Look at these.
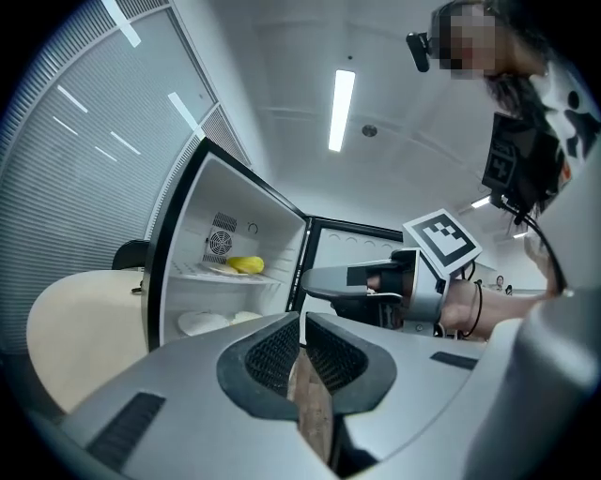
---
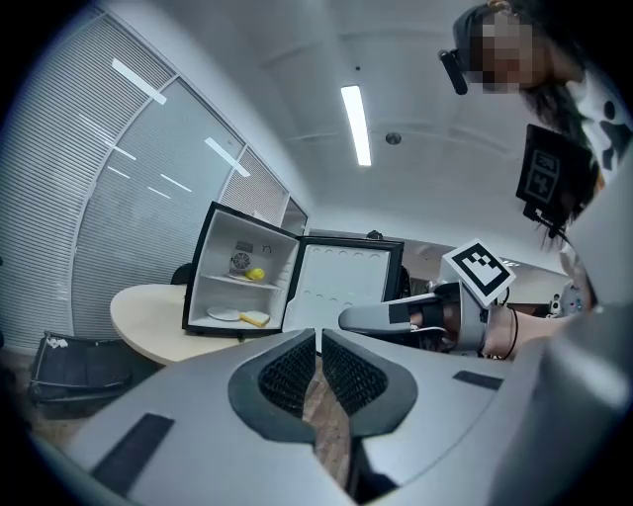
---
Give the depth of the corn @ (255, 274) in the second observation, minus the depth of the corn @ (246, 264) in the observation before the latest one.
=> 20.4 cm.
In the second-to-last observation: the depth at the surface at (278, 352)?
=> 7.6 cm.
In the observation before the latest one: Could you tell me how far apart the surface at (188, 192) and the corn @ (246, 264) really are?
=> 25.4 cm.
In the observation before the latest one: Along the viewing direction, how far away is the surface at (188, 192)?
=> 19.5 cm.
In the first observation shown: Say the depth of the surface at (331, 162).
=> 300.2 cm.
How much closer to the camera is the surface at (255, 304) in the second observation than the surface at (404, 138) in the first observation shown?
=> 111.8 cm.
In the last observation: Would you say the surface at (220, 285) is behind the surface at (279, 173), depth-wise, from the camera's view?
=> No.
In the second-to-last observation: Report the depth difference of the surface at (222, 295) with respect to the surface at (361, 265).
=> 33.6 cm.
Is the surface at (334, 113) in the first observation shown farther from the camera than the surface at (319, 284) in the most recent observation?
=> Yes.
